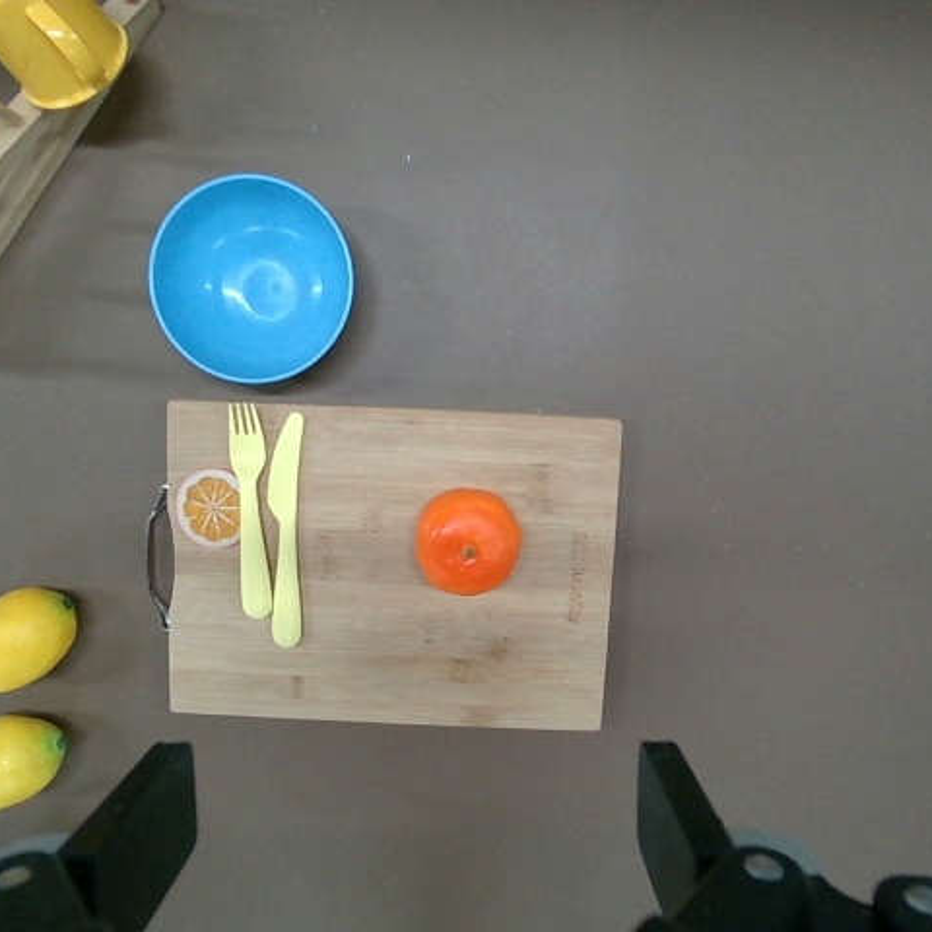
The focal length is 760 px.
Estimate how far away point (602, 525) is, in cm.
55.3
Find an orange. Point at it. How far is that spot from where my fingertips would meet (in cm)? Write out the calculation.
Where the fingertips would meet: at (419, 758), depth: about 16.4 cm
Orange: at (466, 525), depth: about 49.8 cm
Ahead = object depth - fingertip depth = 49.8 - 16.4 = 33.4 cm
Right of the fingertips: about 1.1 cm
Down from the fingertips: about -2.9 cm
Total distance = sqrt(ahead^2 + right^2 + down^2) = sqrt(33.4^2 + 1.1^2 + (-2.9)^2) = 33.5 cm
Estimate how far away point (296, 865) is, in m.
0.60
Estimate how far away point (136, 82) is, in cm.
53.4
